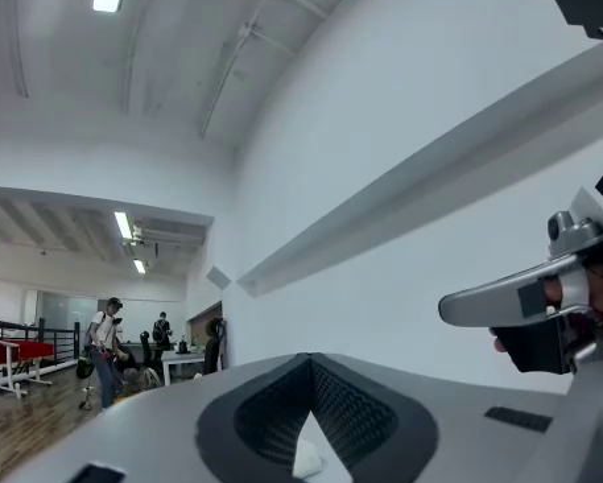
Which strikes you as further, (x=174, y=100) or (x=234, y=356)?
(x=174, y=100)

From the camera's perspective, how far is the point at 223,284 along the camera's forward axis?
1.771 m

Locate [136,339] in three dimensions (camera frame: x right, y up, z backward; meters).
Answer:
(-4.616, -2.627, -4.249)

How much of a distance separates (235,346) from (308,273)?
36.65 inches

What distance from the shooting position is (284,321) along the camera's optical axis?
125.0 centimetres

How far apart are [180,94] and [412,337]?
274.3 cm

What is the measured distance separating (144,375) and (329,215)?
4414 millimetres

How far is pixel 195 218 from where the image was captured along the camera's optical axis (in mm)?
1831

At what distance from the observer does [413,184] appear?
65.3 cm

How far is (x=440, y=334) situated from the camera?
0.508m

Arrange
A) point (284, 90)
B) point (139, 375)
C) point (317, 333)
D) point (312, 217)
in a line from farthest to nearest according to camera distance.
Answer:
point (139, 375) > point (284, 90) > point (317, 333) > point (312, 217)

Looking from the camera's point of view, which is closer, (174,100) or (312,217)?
(312,217)

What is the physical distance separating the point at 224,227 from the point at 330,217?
4.251 feet

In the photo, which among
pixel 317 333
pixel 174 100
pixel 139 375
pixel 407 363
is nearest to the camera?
pixel 407 363

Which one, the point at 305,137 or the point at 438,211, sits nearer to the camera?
the point at 438,211

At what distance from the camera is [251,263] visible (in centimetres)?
138.0

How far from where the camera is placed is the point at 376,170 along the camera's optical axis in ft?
2.023

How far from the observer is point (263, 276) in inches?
61.67

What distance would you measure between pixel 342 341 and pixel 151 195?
1914 mm

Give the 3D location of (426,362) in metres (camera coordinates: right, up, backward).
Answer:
(0.413, -0.392, -0.518)

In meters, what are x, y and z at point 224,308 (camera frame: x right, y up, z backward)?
(-0.736, -0.629, -1.778)

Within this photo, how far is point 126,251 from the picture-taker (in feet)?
11.707

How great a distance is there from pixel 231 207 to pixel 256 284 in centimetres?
85.0
